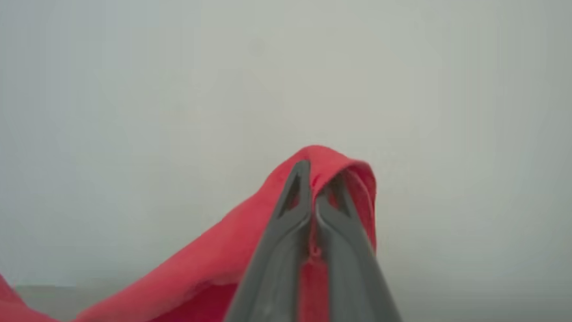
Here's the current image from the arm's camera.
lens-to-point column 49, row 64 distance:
62.4 cm
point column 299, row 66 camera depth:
45.2 cm
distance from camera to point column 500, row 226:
41.0 cm
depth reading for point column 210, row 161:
55.3 cm
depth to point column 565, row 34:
32.4 cm
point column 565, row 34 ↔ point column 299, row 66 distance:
32.9 cm
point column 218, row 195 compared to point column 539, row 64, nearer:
point column 539, row 64
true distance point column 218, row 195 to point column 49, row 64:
39.7 cm
